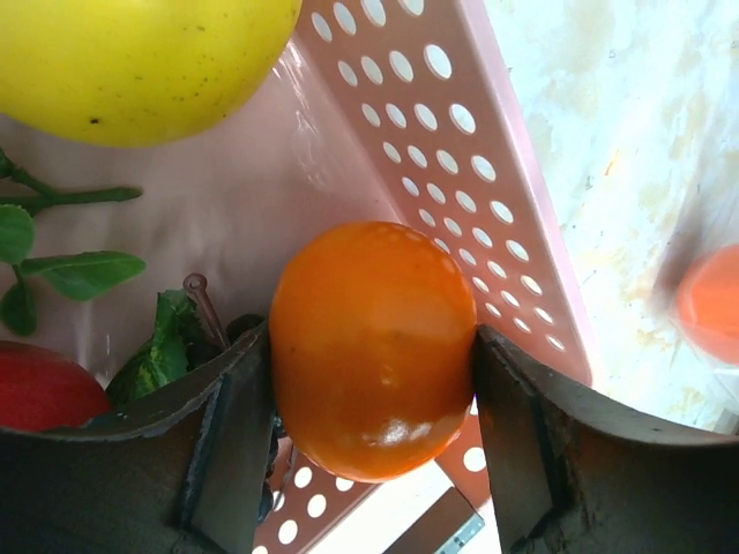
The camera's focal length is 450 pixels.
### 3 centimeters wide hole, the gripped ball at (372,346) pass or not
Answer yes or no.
no

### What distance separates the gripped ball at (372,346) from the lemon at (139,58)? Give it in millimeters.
78 millimeters

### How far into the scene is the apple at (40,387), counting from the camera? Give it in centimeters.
11.0 centimeters

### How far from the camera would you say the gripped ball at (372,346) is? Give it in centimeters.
11.5 centimeters

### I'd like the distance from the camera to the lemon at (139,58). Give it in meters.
0.072 meters

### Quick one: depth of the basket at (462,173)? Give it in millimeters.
127 millimeters

